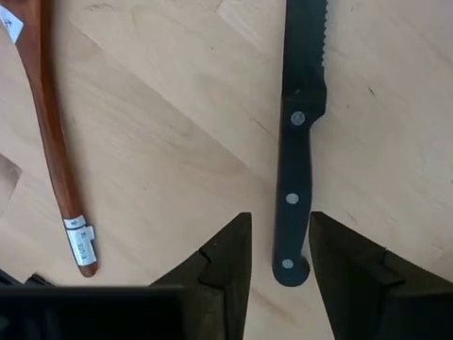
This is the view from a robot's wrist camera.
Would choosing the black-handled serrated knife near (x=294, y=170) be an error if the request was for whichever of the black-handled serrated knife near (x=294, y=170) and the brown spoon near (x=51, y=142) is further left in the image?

yes

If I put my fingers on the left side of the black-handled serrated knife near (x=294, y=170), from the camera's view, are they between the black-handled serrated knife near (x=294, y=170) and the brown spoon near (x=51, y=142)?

yes

